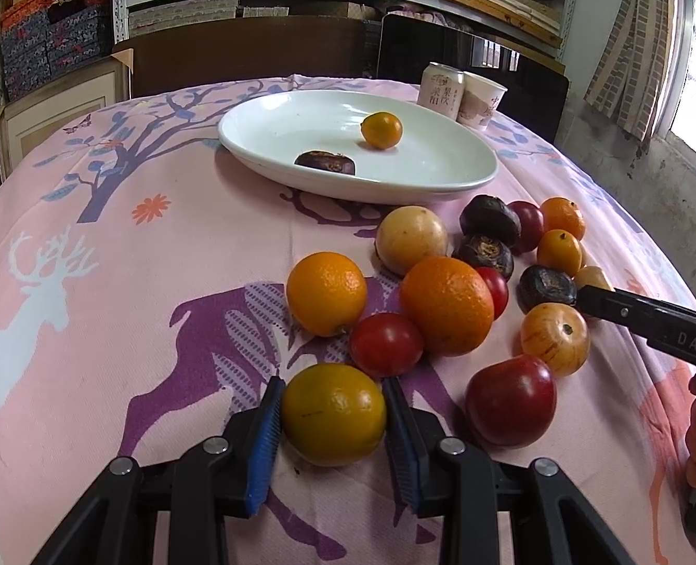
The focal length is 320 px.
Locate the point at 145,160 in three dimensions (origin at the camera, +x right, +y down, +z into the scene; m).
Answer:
(-0.195, -0.125, 0.251)

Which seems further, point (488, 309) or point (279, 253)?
point (279, 253)

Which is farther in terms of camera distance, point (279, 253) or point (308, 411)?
point (279, 253)

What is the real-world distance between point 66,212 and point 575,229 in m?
0.437

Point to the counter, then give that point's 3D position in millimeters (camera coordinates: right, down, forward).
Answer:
[104,329], at (-127, 22, 130)

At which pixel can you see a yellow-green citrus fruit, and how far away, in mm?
[333,415], 92 mm

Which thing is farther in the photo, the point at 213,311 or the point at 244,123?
the point at 244,123

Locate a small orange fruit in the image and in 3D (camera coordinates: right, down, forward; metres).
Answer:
(380, 130), at (0.032, -0.144, 0.277)

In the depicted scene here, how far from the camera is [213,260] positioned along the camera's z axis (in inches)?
6.78

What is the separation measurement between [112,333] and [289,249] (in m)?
0.112

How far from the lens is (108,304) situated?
141mm

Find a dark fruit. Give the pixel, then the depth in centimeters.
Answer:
(326, 163), 20.2 centimeters

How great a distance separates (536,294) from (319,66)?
3.702 ft

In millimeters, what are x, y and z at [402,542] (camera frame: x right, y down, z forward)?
(22, 96, 88)

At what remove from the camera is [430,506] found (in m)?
0.059

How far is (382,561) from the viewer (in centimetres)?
8.2

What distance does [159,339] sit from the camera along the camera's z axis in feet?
0.436

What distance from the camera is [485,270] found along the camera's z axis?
163mm

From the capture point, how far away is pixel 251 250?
0.596 ft

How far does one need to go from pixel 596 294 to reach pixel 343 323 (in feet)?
0.544

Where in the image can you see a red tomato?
(385,345)

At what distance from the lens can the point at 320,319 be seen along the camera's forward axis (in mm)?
131
